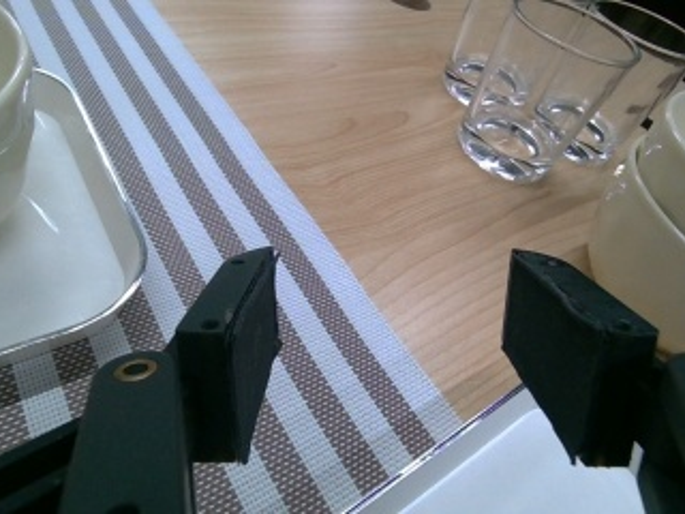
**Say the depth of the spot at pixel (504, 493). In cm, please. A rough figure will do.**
Looks like 15 cm.

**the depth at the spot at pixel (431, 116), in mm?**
312 mm, roughly.

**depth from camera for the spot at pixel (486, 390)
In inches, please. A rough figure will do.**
I'd say 7 in.

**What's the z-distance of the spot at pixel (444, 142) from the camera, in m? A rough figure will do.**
0.30 m.

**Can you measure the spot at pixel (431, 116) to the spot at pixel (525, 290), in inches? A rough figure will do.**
It comes to 10 in.

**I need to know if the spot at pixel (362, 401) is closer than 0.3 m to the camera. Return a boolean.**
true

